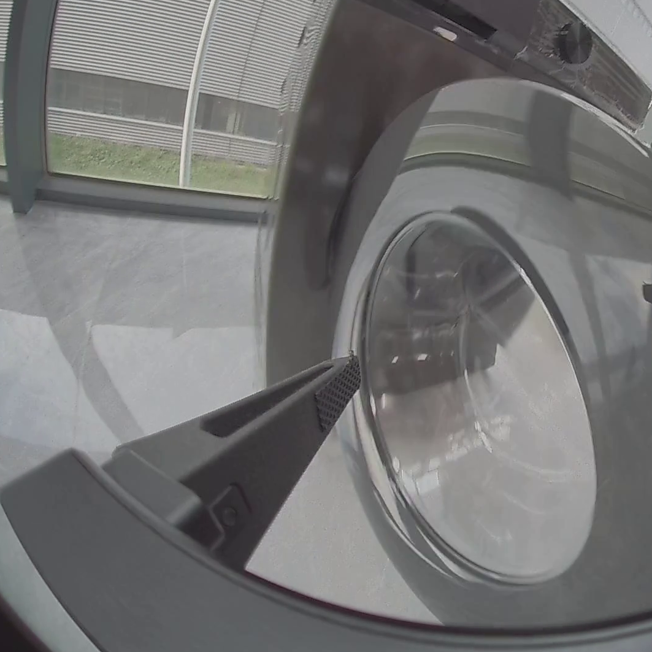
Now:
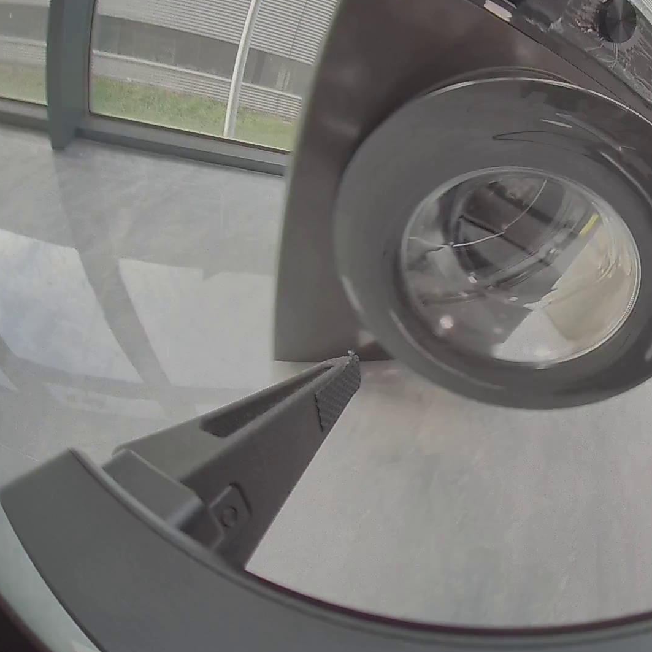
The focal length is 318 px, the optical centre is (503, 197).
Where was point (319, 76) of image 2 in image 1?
[301, 121]
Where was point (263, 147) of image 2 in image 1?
[222, 194]
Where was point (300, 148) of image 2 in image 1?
[285, 193]
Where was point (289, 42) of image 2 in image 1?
[237, 83]
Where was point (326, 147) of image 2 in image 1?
[310, 192]
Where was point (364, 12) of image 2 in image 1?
[341, 56]
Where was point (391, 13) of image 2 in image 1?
[368, 55]
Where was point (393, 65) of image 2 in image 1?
[372, 105]
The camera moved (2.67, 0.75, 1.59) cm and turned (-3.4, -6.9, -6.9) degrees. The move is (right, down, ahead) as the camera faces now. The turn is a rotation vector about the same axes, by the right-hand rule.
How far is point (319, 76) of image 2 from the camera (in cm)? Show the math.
Same point in image 1: (301, 121)
Lens distortion: too large to triangulate
Depth by eye ≈ 27.1 cm
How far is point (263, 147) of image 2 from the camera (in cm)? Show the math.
Same point in image 1: (222, 194)
Lens distortion: too large to triangulate
Depth by eye ≈ 93.1 cm
